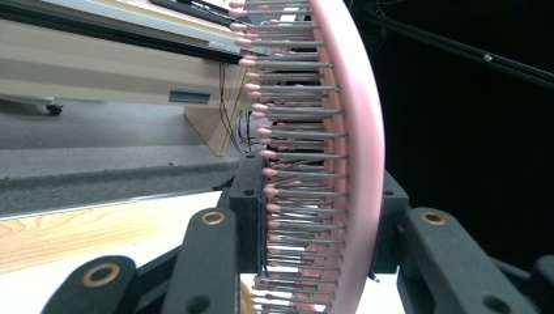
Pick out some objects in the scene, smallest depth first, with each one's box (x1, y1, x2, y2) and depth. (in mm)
- beige desk: [0, 192, 404, 314], 320 mm
- beige desk: [0, 0, 247, 156], 1037 mm

